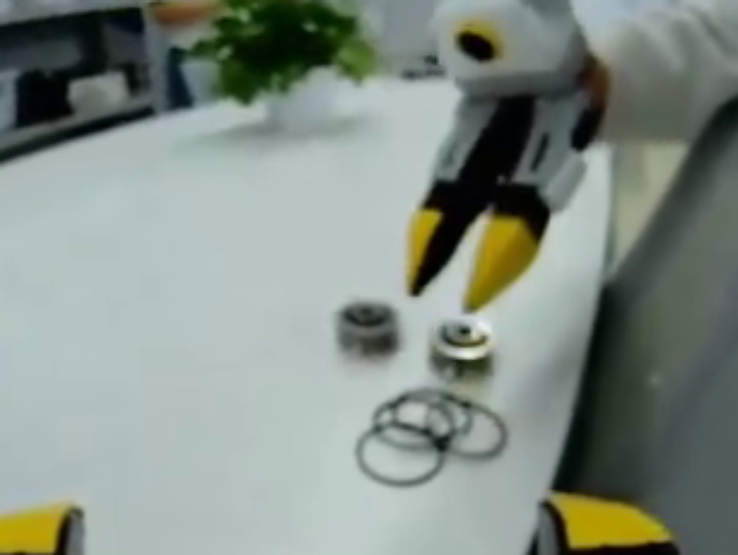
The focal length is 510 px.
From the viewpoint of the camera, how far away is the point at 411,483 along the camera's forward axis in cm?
23.1

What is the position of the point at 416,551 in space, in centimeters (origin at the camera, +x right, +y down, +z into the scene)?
(2.3, 11.6, 19.7)

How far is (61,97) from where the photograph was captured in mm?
2001

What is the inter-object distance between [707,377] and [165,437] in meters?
0.284

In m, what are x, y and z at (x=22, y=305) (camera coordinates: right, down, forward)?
(-0.299, 0.026, 0.373)

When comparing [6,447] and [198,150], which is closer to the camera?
[6,447]

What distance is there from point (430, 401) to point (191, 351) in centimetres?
15.9

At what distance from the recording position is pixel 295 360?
1.044 ft

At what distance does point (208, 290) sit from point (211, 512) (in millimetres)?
220

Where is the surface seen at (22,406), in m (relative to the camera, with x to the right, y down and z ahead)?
(-0.214, 0.084, 0.261)

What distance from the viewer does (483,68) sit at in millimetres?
260

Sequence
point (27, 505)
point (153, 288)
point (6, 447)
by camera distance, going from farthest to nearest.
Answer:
1. point (153, 288)
2. point (6, 447)
3. point (27, 505)

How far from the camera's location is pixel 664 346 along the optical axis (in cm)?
27.9

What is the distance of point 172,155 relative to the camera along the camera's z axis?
2.819 ft

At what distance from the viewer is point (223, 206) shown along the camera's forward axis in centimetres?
59.0

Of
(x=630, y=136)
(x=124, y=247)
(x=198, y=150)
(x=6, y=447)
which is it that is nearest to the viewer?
(x=6, y=447)

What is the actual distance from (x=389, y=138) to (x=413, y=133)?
6.6 centimetres

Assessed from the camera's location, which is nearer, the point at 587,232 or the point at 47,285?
the point at 47,285

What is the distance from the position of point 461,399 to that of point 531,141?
14.7cm

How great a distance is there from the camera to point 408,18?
4826 millimetres

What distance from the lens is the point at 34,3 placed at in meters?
1.636

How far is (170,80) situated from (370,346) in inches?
66.95
